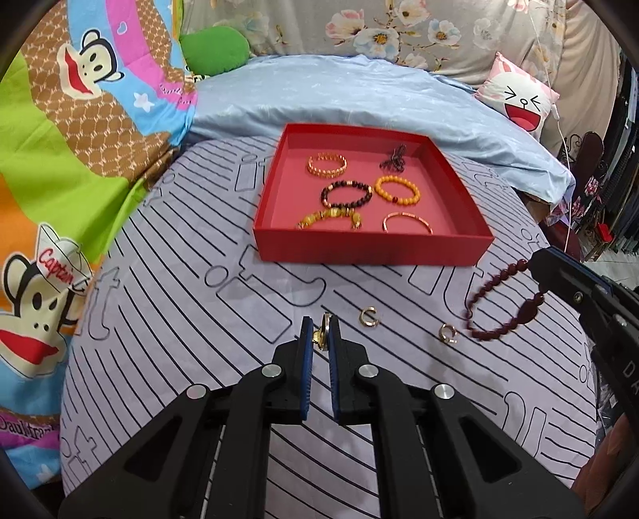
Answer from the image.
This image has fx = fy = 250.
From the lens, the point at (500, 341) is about 0.195 m away.
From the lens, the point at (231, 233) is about 0.268 m away.
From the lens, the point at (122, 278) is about 0.221 m away.
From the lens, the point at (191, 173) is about 0.348 m away.
